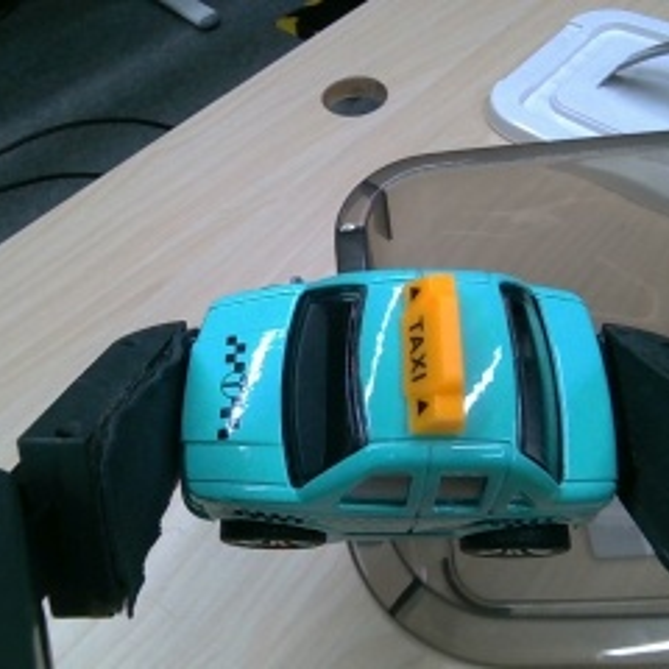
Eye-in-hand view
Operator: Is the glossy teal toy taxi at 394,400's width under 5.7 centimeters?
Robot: Yes.
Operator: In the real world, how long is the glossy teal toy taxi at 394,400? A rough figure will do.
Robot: Approximately 5 centimeters.
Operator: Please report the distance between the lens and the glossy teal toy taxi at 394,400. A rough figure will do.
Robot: Approximately 7 centimeters.
